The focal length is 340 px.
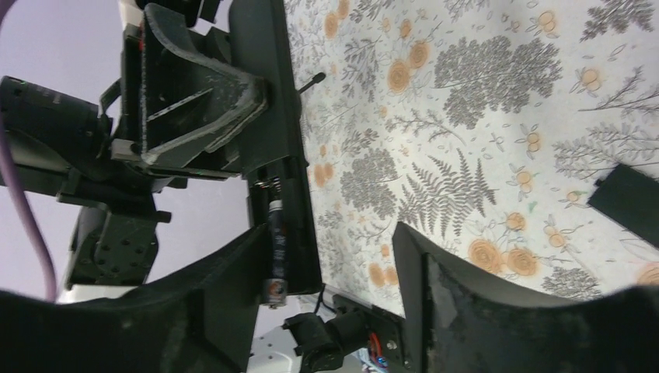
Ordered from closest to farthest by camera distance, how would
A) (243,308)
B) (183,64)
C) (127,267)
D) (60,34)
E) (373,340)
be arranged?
(243,308), (183,64), (127,267), (373,340), (60,34)

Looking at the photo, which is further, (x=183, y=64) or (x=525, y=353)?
(x=183, y=64)

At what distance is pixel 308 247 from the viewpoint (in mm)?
133

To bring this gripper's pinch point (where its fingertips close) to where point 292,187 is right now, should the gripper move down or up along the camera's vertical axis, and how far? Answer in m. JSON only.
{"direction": "up", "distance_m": 0.019}

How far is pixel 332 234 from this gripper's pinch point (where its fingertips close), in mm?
502

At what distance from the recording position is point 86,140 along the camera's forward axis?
9.21 inches

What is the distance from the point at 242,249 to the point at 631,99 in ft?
0.916

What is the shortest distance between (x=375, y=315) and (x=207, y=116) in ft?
1.565

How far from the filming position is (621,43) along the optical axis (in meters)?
0.231

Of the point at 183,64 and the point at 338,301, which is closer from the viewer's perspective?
the point at 183,64

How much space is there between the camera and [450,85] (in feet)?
1.177

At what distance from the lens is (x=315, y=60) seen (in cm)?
59.3

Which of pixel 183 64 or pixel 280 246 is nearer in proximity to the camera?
pixel 280 246

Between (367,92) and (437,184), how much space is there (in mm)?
174

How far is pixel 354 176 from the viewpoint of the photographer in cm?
54.8

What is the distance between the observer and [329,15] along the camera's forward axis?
531 mm

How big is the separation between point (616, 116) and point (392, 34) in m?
0.264

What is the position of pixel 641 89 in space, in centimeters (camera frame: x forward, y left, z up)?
(22.6, -21.0, 6.8)

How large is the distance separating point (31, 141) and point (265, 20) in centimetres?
18.7

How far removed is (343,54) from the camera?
1.690ft

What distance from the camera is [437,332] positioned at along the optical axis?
0.091m

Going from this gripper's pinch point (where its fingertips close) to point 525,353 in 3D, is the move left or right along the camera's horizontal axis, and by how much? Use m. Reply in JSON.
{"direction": "right", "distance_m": 0.032}

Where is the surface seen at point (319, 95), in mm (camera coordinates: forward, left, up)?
(599, 23, 169)

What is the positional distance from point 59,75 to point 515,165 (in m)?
0.786

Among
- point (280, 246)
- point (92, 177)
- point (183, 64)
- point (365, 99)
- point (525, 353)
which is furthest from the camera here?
point (365, 99)

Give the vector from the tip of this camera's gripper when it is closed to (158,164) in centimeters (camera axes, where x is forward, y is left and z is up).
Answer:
(3.3, 9.4, 3.2)

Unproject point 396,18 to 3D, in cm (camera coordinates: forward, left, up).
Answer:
(40.9, -7.8, 21.0)
